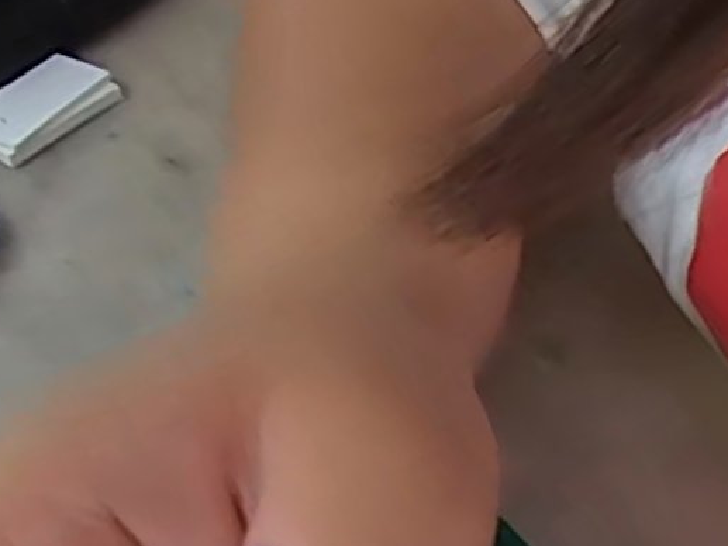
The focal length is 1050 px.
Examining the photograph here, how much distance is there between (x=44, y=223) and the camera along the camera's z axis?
329mm

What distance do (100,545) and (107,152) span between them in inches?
9.87

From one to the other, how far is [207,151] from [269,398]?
0.748 feet

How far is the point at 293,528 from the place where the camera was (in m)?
0.121

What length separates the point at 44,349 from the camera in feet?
0.962

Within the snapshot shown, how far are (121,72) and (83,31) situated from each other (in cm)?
2.5

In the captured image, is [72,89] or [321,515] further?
[72,89]

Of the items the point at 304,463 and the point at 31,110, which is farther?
the point at 31,110

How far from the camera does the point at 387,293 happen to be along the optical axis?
177 millimetres

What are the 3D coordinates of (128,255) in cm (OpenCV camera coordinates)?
(-7.2, -0.5, 31.9)

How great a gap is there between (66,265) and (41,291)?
0.012 metres

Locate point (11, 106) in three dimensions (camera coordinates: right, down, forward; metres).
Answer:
(-0.124, -0.059, 0.361)

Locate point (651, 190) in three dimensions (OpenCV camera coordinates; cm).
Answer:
(7.1, -2.0, 26.3)

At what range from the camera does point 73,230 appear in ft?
1.067

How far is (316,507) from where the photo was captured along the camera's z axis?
12.3 centimetres

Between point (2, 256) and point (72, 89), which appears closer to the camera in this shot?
point (2, 256)

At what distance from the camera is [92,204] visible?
0.331m

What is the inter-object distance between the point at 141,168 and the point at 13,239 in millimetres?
48

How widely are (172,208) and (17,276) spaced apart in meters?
0.052

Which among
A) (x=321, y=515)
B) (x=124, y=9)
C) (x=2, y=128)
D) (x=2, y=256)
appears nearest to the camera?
(x=321, y=515)

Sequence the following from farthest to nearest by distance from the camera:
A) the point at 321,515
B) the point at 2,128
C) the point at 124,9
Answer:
1. the point at 124,9
2. the point at 2,128
3. the point at 321,515

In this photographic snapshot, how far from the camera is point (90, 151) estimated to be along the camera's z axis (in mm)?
352

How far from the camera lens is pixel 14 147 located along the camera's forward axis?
346mm
